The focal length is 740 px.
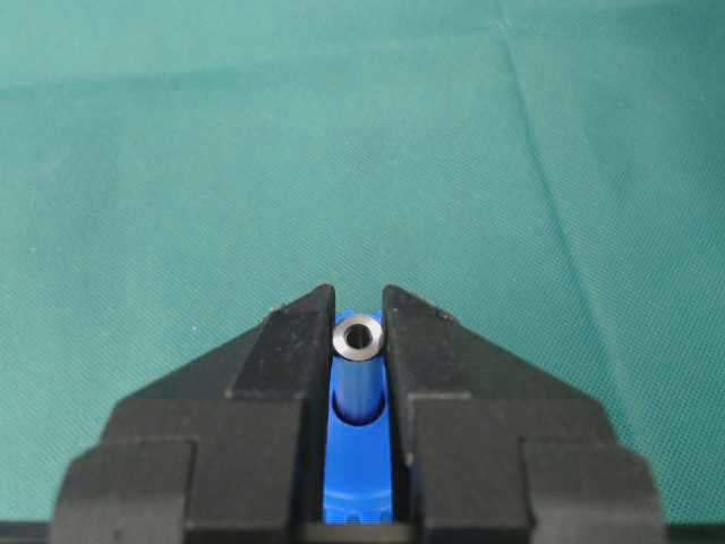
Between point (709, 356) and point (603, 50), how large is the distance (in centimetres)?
13.3

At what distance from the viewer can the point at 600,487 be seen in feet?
0.261

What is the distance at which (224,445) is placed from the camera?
0.273 feet

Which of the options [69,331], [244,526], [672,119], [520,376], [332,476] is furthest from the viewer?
[672,119]

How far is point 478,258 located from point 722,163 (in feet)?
0.333

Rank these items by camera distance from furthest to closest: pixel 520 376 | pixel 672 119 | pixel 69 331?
pixel 672 119
pixel 69 331
pixel 520 376

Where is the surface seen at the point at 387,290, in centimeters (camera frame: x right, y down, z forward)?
(0.6, 0.2, 14.7)

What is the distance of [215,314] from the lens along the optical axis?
24.8 cm

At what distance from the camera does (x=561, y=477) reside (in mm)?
80

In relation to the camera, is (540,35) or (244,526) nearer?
(244,526)

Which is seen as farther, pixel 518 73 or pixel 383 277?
pixel 518 73

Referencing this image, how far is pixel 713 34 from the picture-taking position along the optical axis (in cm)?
30.2

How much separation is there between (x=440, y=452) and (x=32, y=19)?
0.977 ft

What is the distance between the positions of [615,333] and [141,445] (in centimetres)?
19.5

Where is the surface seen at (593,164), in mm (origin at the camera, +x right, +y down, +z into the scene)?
(87, -44, 274)

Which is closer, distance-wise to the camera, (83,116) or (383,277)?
(383,277)

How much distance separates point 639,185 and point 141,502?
237mm

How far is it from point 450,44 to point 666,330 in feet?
0.466

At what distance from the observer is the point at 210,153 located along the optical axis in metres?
0.278

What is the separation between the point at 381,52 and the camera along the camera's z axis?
11.79 inches

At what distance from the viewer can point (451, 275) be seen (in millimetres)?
254

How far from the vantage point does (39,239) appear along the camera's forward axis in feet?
0.861

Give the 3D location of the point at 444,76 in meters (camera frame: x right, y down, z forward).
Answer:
(0.034, -0.082, 0.294)
